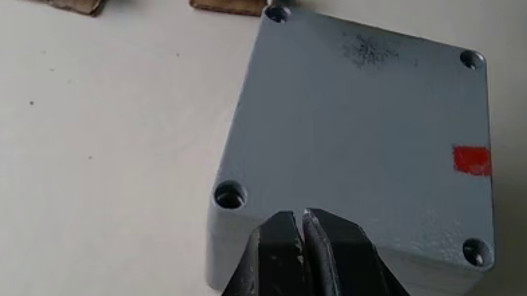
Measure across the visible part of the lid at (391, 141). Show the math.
Real span ≈ 7.1 cm
Opposite edges: (236, 105), (489, 165)
Span in the image = √((489 - 236)² + (165 - 105)²) = 260 px
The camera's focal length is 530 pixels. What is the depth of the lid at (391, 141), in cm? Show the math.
Distance = focal length · real span / span in the image = 530 · 7.1 / 260 = 14.5 cm
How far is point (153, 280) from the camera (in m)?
0.177
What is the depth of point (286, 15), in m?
0.165
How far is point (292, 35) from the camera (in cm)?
16.0
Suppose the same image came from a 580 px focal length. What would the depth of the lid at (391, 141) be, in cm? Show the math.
Distance = focal length · real span / span in the image = 580 · 7.1 / 260 = 15.8 cm
